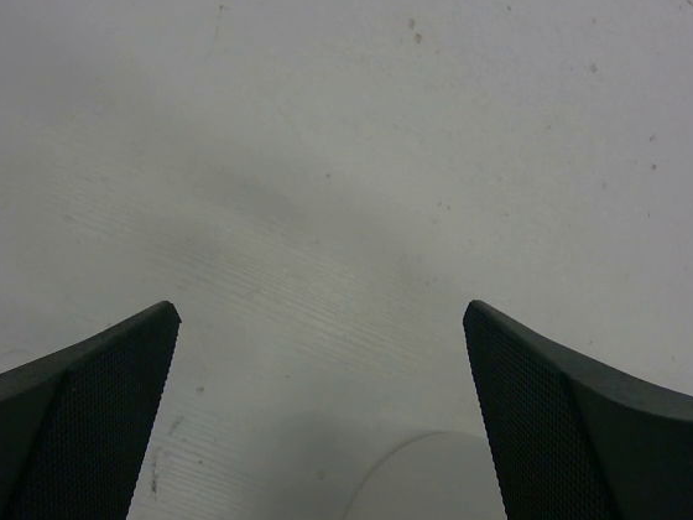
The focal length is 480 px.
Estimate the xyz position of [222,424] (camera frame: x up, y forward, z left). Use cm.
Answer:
(-9.4, 27.4, 7.1)

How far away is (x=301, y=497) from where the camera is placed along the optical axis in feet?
0.945

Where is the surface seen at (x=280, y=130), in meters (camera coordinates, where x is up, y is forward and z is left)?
(0.082, 0.304, 0.042)

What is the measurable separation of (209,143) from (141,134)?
38mm

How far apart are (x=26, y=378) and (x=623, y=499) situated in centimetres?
11.6

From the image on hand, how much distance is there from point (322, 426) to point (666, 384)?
1.056 ft

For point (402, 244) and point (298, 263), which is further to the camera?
point (402, 244)

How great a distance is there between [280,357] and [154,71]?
18.4 cm

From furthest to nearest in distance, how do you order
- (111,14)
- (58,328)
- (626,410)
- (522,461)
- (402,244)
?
(402,244) → (111,14) → (58,328) → (522,461) → (626,410)

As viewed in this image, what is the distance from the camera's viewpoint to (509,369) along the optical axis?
3.92 inches

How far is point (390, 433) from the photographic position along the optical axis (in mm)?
315

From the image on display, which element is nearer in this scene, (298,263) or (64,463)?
(64,463)

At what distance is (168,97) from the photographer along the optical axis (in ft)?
0.915

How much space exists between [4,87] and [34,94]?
1.4 cm

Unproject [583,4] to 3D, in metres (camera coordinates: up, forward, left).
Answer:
(0.227, 0.425, -0.211)

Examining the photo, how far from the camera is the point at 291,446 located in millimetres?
289

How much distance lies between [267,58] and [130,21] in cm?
8.2

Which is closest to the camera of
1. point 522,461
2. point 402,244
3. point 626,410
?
point 626,410

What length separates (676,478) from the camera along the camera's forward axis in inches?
1.95

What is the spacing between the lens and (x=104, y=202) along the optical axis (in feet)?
0.855

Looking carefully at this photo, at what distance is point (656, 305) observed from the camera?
1.402 feet

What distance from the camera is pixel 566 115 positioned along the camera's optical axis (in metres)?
0.404

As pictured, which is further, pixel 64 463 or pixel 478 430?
pixel 478 430
